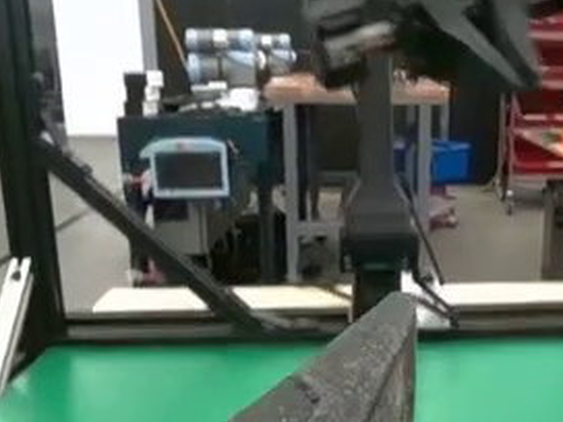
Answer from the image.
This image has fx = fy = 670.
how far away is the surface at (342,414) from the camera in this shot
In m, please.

Somewhere near 0.067 meters.

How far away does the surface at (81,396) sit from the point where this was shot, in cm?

65.7 centimeters or so.

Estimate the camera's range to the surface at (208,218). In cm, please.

That's 281.4 centimeters.

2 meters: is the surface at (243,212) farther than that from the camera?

Yes.

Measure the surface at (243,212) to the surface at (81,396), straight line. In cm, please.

Approximately 246.6 centimeters.

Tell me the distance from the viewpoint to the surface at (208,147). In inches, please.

Depth: 100.9 inches.

